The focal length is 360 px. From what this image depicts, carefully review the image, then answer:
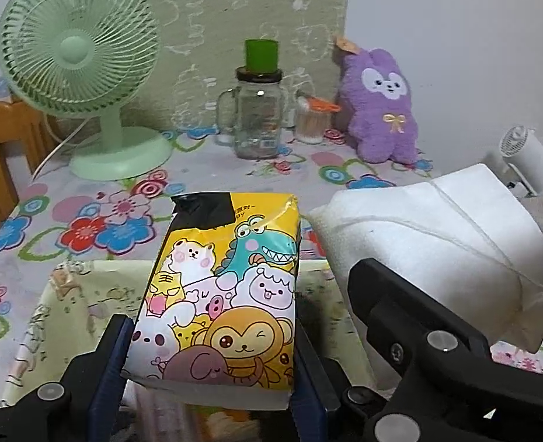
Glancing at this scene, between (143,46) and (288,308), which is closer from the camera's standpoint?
(288,308)

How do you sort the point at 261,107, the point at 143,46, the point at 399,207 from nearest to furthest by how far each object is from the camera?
the point at 399,207 → the point at 143,46 → the point at 261,107

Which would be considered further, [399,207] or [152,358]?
[399,207]

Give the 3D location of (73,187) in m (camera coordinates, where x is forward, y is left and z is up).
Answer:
(0.473, 0.290, 0.051)

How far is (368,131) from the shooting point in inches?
23.02

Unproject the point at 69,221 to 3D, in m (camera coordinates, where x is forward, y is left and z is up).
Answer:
(0.409, 0.257, 0.000)

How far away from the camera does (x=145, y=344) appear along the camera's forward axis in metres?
0.096

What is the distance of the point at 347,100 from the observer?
615mm

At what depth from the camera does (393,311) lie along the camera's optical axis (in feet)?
0.285

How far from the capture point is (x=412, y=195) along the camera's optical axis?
0.125 meters

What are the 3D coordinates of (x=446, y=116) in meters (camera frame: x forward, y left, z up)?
(0.745, -0.418, 0.238)

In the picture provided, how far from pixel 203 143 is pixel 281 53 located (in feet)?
0.735

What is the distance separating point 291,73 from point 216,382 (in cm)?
63.8

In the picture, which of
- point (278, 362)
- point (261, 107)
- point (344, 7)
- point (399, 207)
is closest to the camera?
point (278, 362)

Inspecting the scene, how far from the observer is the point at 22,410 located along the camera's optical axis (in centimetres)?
5.6

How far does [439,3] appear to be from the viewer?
58.6cm

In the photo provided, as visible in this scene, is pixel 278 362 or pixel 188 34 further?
pixel 188 34

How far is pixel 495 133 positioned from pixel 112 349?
3.251ft

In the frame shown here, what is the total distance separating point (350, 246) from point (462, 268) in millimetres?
39

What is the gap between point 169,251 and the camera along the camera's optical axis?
0.119 m

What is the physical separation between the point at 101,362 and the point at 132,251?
314 mm

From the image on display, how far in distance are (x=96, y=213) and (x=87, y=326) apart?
22.9cm

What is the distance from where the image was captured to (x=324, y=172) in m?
0.554
